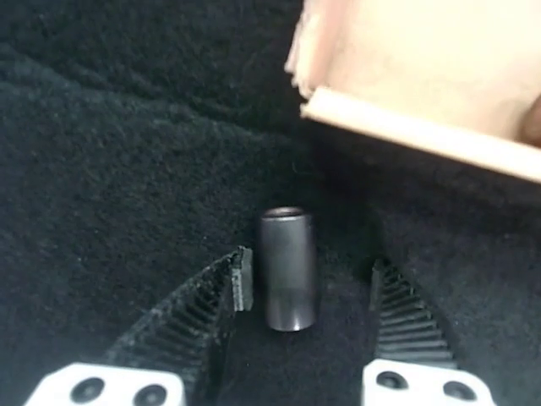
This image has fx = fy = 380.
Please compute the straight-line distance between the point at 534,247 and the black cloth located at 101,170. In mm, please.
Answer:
It's about 145 mm.
